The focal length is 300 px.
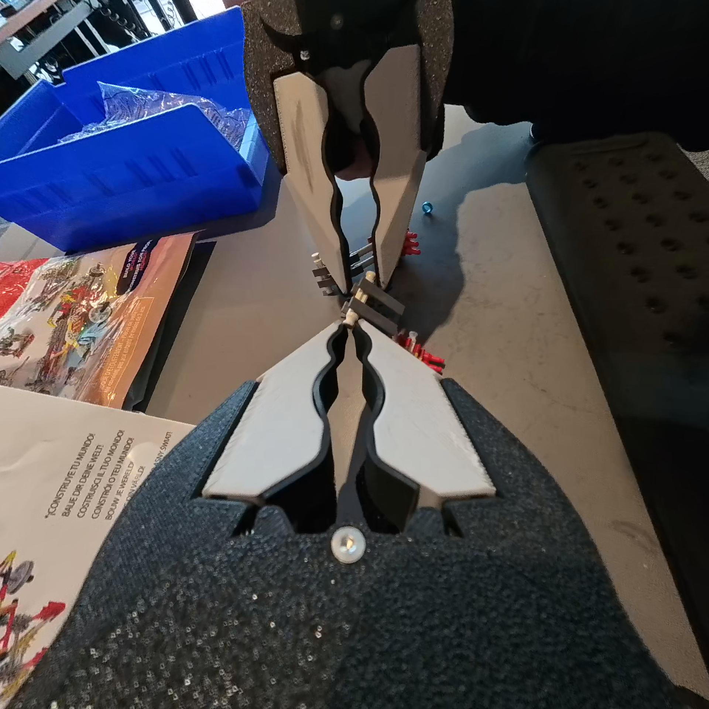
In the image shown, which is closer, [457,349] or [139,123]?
[457,349]

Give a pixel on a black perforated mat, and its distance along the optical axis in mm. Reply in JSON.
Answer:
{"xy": [633, 268], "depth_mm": 176}

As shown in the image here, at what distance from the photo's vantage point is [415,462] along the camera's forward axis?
69 millimetres

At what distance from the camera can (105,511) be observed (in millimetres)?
98

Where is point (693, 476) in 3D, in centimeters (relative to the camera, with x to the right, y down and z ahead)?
(14.7, 5.3, 12.9)

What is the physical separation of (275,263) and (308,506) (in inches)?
9.72

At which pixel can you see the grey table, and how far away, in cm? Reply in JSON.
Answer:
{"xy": [499, 345], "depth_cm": 19.6}

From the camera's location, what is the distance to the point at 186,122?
0.237 metres

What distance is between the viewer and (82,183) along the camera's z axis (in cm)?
28.4

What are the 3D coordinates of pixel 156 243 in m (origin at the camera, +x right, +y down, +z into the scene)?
(-0.198, -0.110, 0.297)

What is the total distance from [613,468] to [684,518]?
29 millimetres

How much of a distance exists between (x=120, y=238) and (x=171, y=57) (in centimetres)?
22.4

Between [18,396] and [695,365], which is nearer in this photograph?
[18,396]

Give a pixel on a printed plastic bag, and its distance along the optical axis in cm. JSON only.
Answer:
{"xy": [88, 318], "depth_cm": 28.7}

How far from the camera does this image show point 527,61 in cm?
19.8

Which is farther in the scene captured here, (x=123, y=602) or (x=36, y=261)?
(x=36, y=261)

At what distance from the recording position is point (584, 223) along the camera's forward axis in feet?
0.656

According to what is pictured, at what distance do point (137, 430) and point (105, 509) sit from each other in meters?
0.026

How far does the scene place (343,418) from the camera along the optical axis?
196 millimetres

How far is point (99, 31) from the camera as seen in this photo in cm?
205.4

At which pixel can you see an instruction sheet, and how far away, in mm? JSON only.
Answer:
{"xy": [57, 479], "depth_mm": 95}
